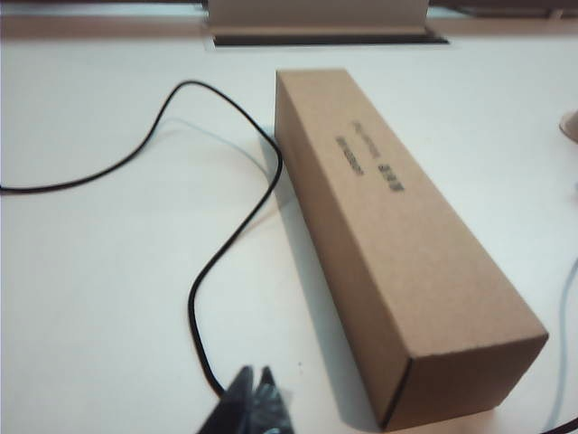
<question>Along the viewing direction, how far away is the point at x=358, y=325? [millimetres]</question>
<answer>218 millimetres</answer>
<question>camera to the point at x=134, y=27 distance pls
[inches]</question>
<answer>23.8 inches</answer>
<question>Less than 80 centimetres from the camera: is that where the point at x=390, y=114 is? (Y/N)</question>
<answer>Y</answer>
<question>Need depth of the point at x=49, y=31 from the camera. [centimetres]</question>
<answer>56.9 centimetres</answer>
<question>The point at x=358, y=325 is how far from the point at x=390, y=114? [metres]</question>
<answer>0.307 metres</answer>
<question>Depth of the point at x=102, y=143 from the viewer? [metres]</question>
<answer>0.374 metres</answer>
